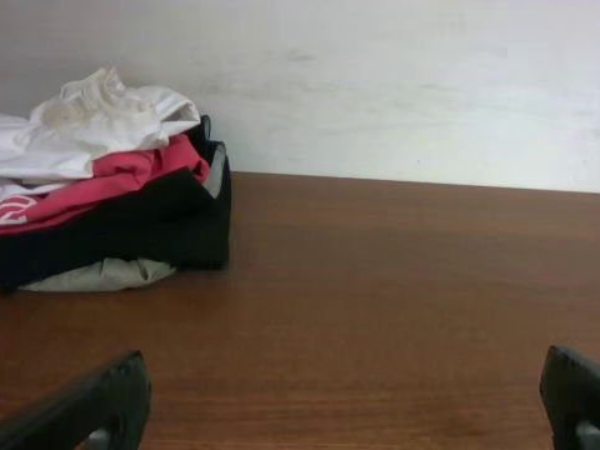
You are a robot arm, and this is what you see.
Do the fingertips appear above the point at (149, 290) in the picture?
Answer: No.
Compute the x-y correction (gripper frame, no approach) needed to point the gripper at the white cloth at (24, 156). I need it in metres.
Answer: Move the gripper 0.309 metres left and 0.036 metres down.
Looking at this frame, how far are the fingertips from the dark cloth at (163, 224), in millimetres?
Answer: roughly 343 millimetres
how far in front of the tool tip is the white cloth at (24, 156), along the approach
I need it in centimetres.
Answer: 30.0 centimetres along the approach axis.
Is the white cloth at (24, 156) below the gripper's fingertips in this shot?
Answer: No.
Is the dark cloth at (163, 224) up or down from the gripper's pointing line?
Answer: In the gripper frame, pointing straight at the dark cloth at (163, 224) requires the gripper to move down.
